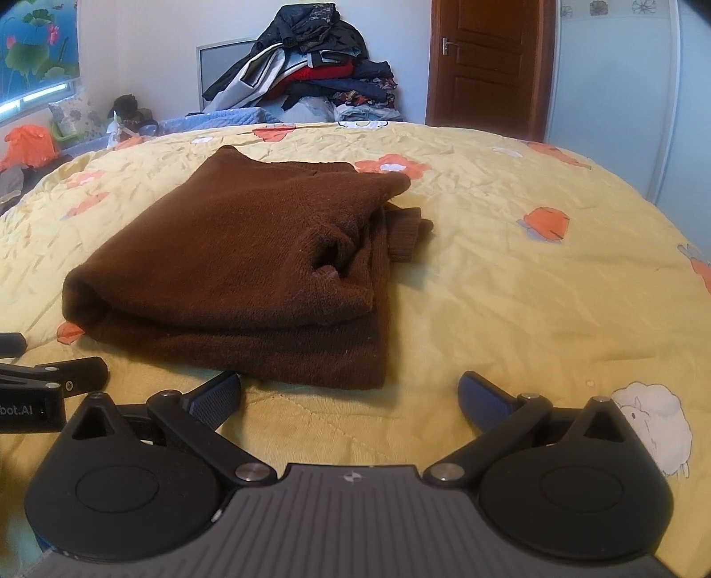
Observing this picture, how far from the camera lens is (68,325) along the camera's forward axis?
0.547ft

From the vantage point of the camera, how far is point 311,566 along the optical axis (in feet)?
0.110

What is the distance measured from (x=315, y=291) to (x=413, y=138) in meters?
0.495

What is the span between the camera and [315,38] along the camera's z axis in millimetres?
1497

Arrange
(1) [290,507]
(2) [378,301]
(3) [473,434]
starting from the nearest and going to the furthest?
(1) [290,507] → (3) [473,434] → (2) [378,301]

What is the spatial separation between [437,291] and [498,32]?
2.605 m

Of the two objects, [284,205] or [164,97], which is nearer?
[284,205]

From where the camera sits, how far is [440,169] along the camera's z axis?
38.7 cm

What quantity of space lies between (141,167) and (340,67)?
5.412 ft

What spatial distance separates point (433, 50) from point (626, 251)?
7.605 feet

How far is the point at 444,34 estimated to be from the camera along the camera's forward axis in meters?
1.704

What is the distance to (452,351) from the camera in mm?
157

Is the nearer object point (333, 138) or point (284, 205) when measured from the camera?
point (284, 205)

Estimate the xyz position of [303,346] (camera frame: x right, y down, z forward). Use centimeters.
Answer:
(-1.9, 2.1, 13.5)

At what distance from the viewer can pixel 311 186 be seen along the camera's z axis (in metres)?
0.215

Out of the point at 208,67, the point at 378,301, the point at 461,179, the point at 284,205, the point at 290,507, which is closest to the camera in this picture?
the point at 290,507

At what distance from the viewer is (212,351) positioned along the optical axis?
0.455 ft

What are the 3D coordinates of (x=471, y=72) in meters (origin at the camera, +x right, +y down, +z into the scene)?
(0.879, -1.599, 1.859)

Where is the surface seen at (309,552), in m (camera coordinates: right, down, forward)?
(-0.006, 0.036, 0.036)

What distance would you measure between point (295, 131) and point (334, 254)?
513mm

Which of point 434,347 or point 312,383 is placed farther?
point 434,347

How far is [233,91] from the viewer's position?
153.5cm

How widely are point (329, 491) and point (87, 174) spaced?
0.722m
